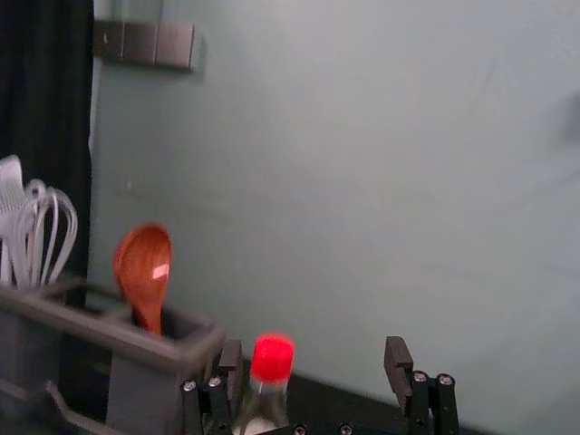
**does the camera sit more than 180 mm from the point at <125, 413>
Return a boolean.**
True

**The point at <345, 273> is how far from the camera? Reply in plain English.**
Seen from the camera, the point at <345, 273> lies at a depth of 812 mm.

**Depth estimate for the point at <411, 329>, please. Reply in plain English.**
The point at <411, 329> sits 788 mm from the camera.

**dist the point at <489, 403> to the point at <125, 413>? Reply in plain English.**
The actual distance between the point at <489, 403> and the point at <125, 413> is close to 788 mm.

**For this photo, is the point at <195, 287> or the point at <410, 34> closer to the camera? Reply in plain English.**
Of the point at <410, 34> and the point at <195, 287>, the one nearer the lens is the point at <410, 34>.

